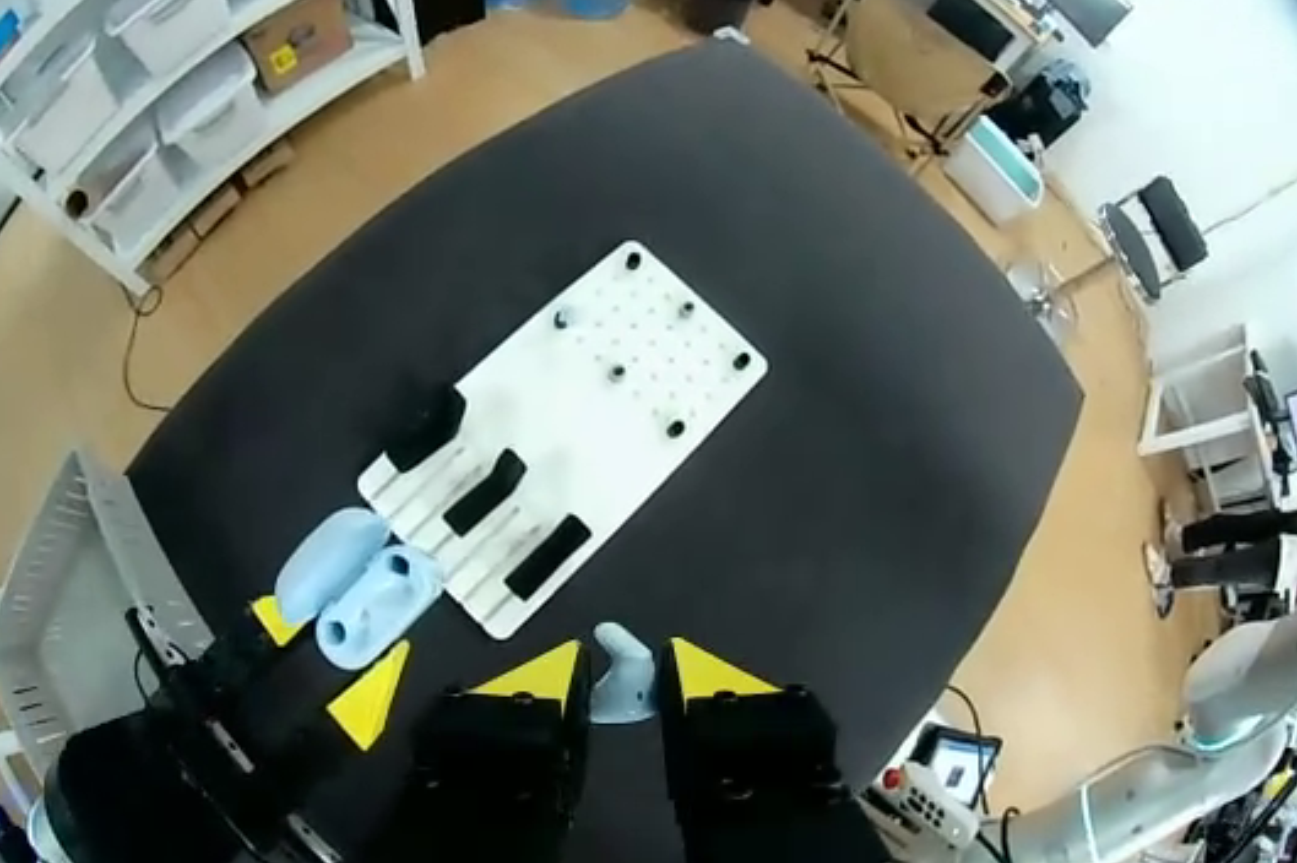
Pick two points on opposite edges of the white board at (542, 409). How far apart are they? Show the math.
Real size ~ 15.9 cm
Edge pixels: (490, 355), (638, 508)
Apparent size = sqrt((638 - 490)**2 + (508 - 355)**2) = 213 px
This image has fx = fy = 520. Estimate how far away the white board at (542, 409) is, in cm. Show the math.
Distance from the camera = focal length * real size / apparent size = 520 * 15.9 / 213 = 38.8 cm
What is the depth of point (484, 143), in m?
0.417
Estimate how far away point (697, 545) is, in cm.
38.1
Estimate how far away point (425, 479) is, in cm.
34.9
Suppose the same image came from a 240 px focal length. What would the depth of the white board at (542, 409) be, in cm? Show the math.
Distance from the camera = focal length * real size / apparent size = 240 * 15.9 / 213 = 17.9 cm
